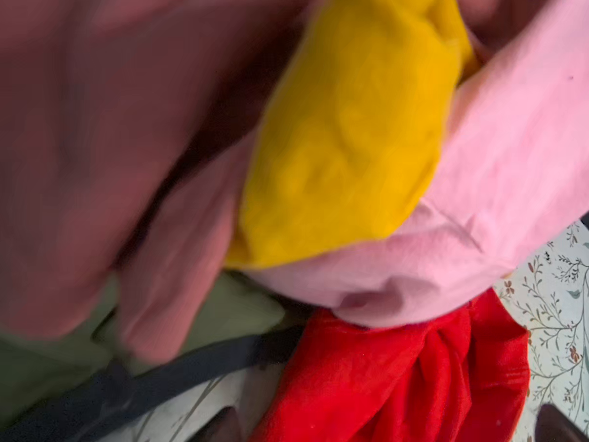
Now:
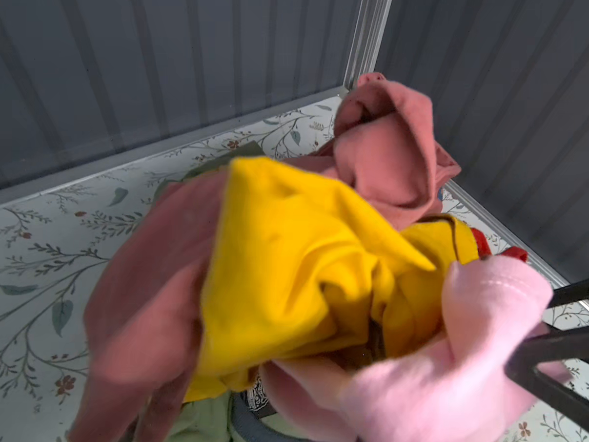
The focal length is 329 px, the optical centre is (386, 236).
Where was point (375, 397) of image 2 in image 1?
moved
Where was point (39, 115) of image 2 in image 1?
out of view
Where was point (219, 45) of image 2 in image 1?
out of view
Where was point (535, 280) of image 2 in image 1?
moved
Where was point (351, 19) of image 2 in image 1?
out of view
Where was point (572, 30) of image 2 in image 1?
out of view
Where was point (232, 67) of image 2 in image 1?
out of view
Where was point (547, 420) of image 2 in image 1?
[528, 282]
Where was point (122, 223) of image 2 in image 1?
out of view
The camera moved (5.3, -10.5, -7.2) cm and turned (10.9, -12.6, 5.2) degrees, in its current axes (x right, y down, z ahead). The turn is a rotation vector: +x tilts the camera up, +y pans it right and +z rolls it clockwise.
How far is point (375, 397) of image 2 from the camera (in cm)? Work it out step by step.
Same point in image 1: it moved, so can't triangulate
Depth ≈ 8.9 cm
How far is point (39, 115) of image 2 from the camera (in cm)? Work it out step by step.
Same point in image 1: out of view, so can't triangulate
Depth ≈ 34.1 cm
